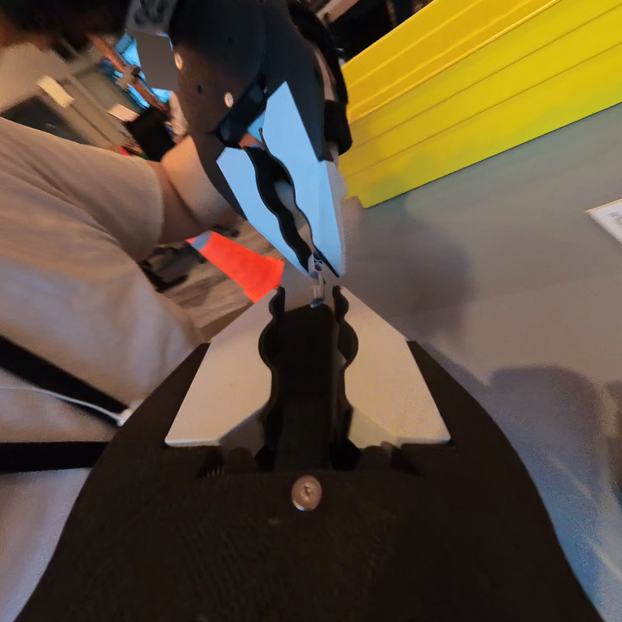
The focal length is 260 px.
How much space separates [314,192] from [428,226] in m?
0.17

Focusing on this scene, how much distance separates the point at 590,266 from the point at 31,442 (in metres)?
0.36

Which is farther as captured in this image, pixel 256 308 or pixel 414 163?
pixel 414 163

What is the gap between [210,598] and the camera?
1.52 inches

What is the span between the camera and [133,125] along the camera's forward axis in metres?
1.72

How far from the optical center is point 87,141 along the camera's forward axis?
4567mm

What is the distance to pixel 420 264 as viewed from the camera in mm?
243

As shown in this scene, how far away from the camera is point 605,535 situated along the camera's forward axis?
0.11 meters

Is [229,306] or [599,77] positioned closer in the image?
[599,77]

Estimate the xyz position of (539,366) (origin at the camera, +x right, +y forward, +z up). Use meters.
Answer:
(0.137, 0.156, -0.034)

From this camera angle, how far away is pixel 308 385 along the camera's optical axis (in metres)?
0.21

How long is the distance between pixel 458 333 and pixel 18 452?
0.28 metres

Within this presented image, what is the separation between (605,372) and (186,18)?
0.29 metres

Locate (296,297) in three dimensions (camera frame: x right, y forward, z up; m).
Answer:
(-0.017, 0.310, 0.016)

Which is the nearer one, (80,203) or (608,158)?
(608,158)

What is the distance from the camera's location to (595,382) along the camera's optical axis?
140mm

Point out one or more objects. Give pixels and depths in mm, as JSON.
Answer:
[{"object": "orange cone", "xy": [242, 266], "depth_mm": 1380}, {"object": "yellow bin", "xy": [471, 101], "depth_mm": 227}]

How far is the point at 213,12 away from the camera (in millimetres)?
129
